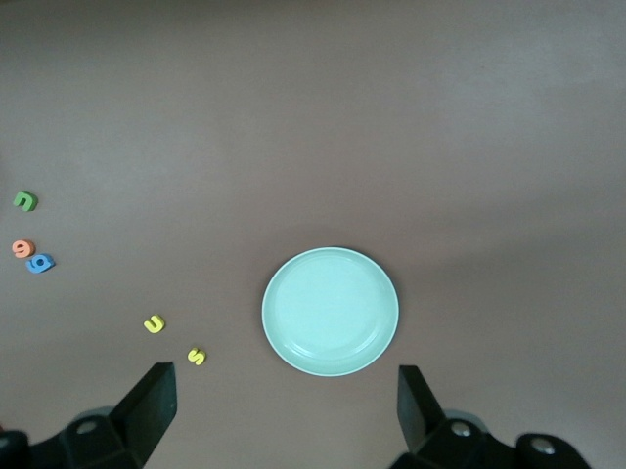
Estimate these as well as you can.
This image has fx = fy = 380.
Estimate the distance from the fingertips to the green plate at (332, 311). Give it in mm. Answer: 410 mm
